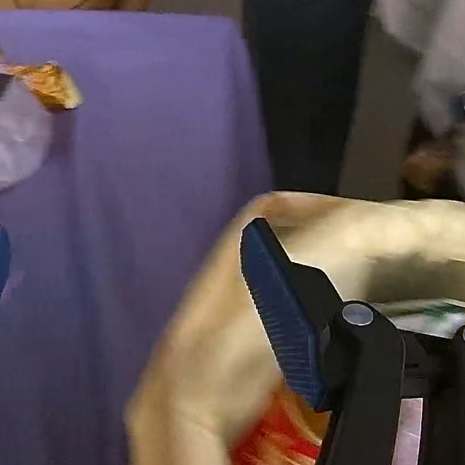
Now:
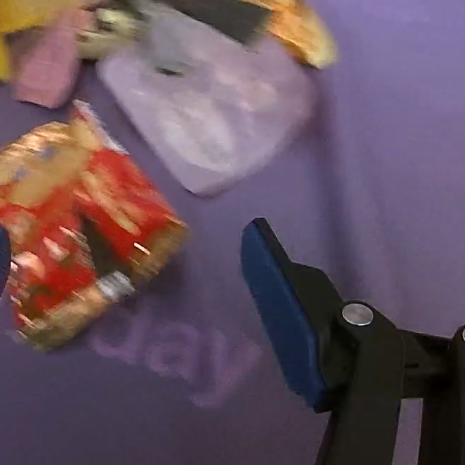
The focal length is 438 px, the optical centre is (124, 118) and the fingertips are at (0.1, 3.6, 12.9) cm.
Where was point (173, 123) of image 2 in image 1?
out of view
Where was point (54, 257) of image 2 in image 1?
out of view
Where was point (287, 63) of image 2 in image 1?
[37, 108]
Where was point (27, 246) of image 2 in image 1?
out of view
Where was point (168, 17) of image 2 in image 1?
out of view
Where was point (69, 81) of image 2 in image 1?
out of view
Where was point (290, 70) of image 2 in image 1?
[39, 112]
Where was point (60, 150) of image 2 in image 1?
out of view
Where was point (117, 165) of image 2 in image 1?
out of view
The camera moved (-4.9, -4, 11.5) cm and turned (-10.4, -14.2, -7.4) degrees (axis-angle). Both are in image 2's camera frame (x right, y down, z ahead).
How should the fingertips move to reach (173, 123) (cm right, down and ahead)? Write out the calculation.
Same point in image 1: out of view, so can't triangulate
Estimated depth ≈ 18.7 cm
Right of the camera = (x - centre x) * depth / focal length = (173 - 124) * 18.7 / 438 = 2.1 cm
Down from the camera = (y - centre y) * depth / focal length = (123 - 118) * 18.7 / 438 = 0.2 cm
From the fingertips = (right, down, depth) - fingertips = (2.1, 0.2, 18.7) - (0.1, 3.6, 12.9) = (2.0, -3.4, 5.8) cm
Would the fingertips close on that exact spot? no
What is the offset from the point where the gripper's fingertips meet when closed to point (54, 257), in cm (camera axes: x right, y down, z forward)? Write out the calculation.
Same point in image 1: out of view, so can't triangulate
Estimated depth ≈ 14.4 cm
Right of the camera ≈ -2.4 cm
Down from the camera ≈ 4.8 cm
From the fingertips = (right, down, depth) - fingertips = (-2.4, 4.8, 14.4) - (0.1, 3.6, 12.9) = (-2.5, 1.2, 1.5) cm
Would the fingertips close on that exact spot? maybe
